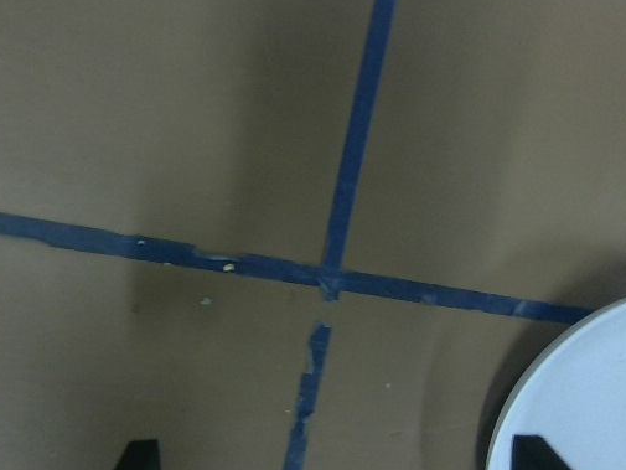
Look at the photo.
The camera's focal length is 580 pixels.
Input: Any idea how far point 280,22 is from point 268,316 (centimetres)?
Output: 12.7 centimetres
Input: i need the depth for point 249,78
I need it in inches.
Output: 9.4 inches
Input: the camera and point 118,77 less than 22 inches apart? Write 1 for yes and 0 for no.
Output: 1
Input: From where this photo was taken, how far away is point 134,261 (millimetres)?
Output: 241 millimetres
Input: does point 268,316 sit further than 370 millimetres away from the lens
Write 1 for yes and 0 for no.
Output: 0
